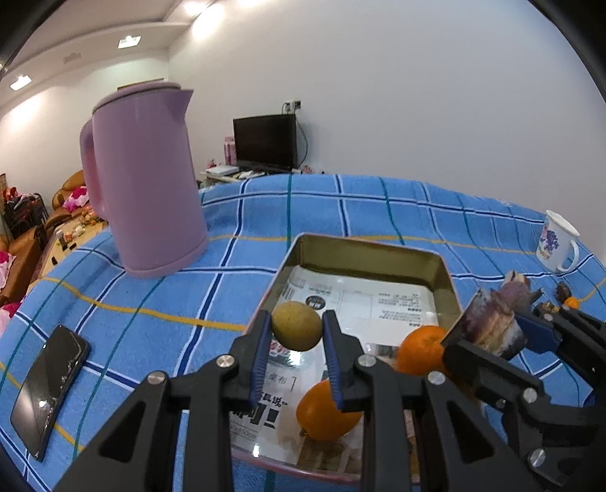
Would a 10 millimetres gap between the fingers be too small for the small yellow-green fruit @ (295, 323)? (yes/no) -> Yes.
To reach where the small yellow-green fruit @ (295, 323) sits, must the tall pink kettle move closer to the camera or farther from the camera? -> Closer.
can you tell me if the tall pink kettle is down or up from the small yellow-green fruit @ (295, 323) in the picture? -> Up.
